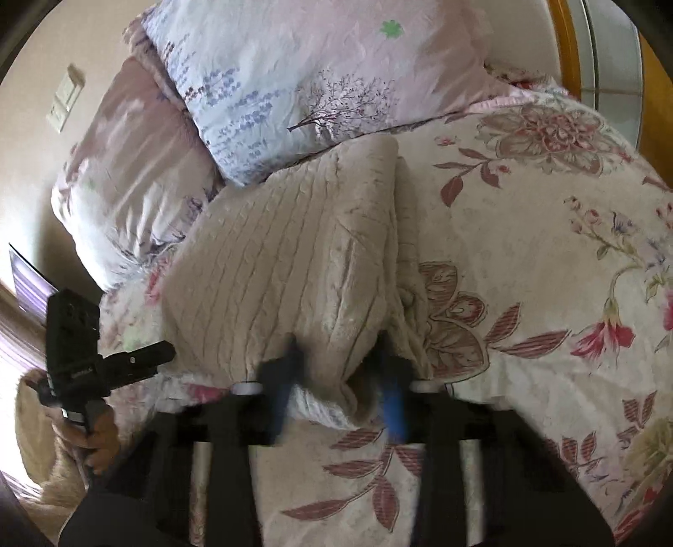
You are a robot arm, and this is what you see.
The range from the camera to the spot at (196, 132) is 32cm.
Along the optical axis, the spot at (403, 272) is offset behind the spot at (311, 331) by 6cm.
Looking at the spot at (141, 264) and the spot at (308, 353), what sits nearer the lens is the spot at (308, 353).
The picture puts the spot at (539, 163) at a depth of 17cm.
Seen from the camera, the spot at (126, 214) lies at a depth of 33cm.
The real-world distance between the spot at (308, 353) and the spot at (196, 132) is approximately 39cm.
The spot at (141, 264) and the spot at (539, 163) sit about 65cm from each other.
